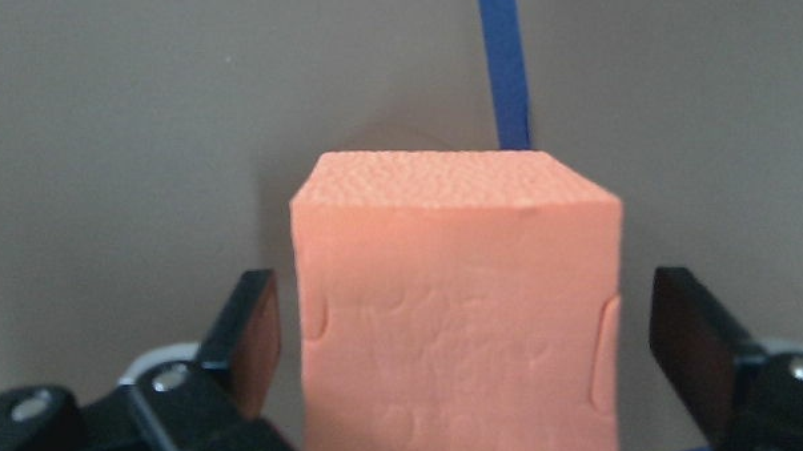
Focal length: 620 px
**what's the in-plane offset to the orange block from the tool tip's line**
left by 3 millimeters and up by 25 millimeters

**How far from the camera would you say the orange block is?**
110 millimeters

